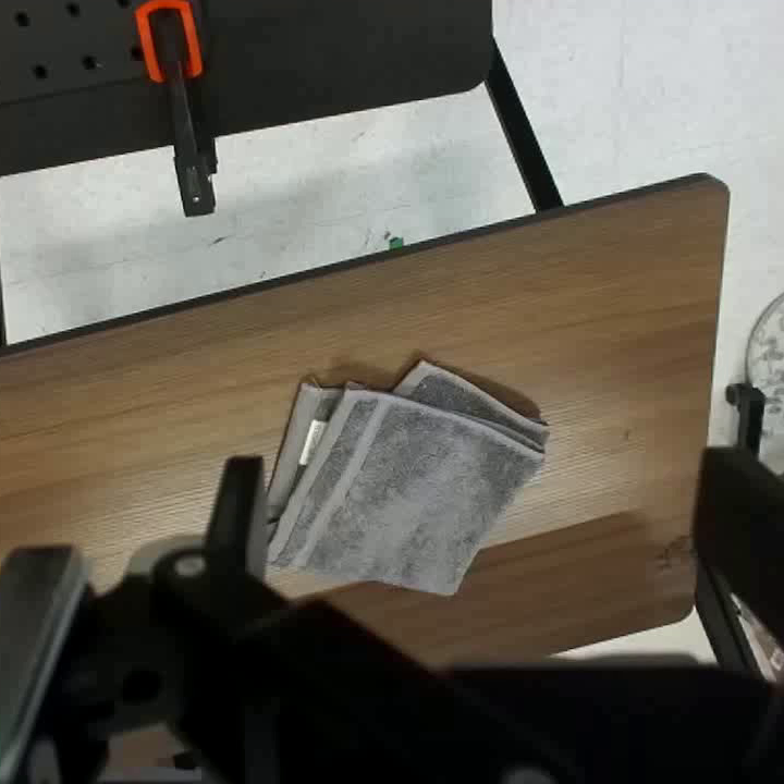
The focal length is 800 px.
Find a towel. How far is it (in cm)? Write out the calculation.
Location: (409, 461)
Opposite edges: (282, 450), (513, 496)
Apparent size = √((513 − 282)² + (496 − 450)²) = 236 px
True size ≈ 18.9 cm
Distance = focal length × true size / apparent size = 800 × 18.9 / 236 = 64.1 cm
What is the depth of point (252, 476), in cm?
14.4
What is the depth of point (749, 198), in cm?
122.7
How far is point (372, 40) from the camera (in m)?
0.44
